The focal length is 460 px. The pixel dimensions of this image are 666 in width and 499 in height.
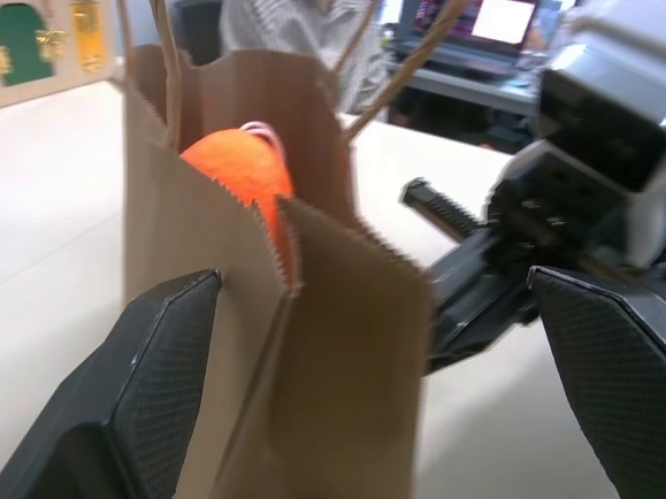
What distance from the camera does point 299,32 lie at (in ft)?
3.034

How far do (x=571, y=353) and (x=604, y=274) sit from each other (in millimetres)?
79

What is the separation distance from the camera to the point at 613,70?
0.112 m

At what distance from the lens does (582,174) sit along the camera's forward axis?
0.466 ft

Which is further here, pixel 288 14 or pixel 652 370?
pixel 288 14

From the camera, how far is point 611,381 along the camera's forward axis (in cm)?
7.2

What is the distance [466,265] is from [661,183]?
0.060 m

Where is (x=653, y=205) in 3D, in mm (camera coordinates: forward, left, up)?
(142, -100, 14)

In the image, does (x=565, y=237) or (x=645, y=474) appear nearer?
(x=645, y=474)

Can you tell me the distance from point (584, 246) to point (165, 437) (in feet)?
0.448

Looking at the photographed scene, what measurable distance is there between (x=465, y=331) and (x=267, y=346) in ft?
0.241

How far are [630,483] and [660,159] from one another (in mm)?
84

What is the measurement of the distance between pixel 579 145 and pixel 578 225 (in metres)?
0.026

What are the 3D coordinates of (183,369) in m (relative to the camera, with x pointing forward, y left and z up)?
(0.075, 0.025, -0.020)

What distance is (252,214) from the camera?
0.309 feet

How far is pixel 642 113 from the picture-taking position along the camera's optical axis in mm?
108

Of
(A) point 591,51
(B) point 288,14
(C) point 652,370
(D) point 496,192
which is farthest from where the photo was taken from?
(B) point 288,14

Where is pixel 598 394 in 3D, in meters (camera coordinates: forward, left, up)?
(0.076, -0.044, -0.024)

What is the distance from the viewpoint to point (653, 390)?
6.4 cm

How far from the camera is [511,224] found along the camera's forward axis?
158mm

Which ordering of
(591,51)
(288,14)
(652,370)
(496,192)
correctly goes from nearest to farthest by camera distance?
(652,370) < (591,51) < (496,192) < (288,14)

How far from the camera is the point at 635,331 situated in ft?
0.223
